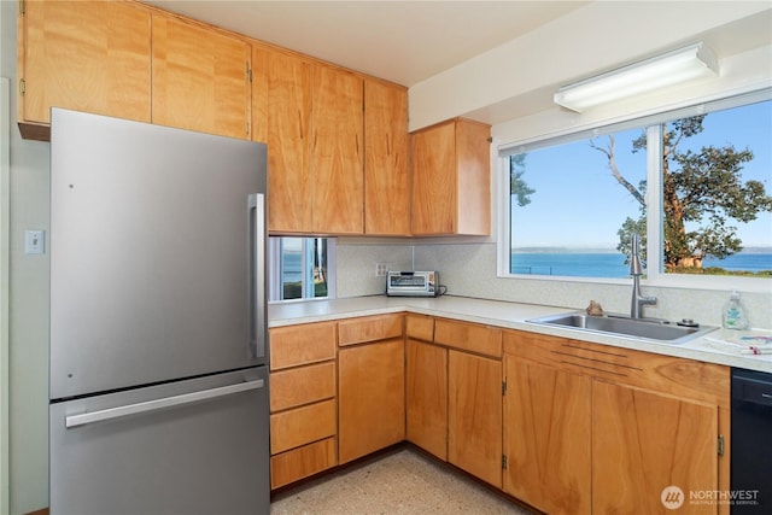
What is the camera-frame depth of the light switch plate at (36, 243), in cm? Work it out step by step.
Edges: (35, 229), (35, 254)
Real span across the view ≈ 12.0 cm
Apparent span = 254 − 229 = 25 px
Focal length ≈ 400 px
Distance from the camera = focal length × real span ÷ apparent span = 400 × 12.0 ÷ 25 = 192.0 cm
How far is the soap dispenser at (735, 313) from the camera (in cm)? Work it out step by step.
Edges: (735, 291), (735, 329)
Real span across the view ≈ 16.7 cm
Apparent span = 329 − 291 = 38 px
Distance from the camera = focal length × real span ÷ apparent span = 400 × 16.7 ÷ 38 = 175.8 cm
